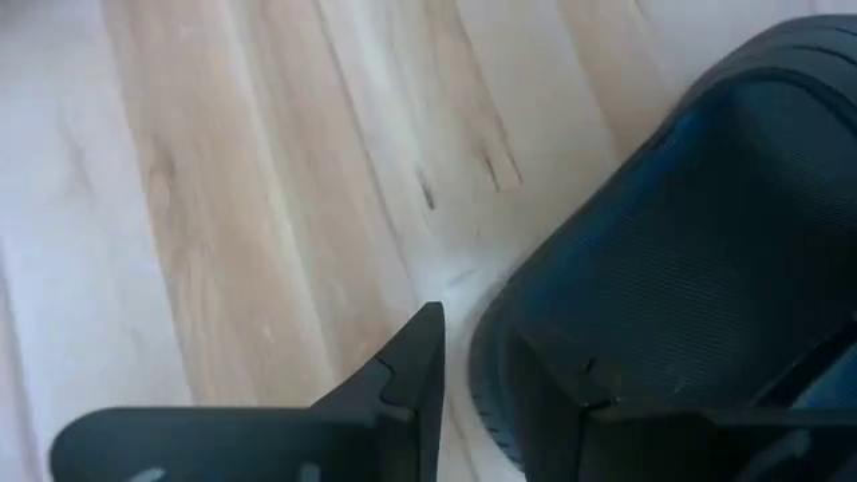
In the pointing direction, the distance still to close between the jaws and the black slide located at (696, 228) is 0.03 meters.
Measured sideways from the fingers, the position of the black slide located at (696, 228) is 0.07 meters to the right.
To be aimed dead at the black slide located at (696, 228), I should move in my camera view up.
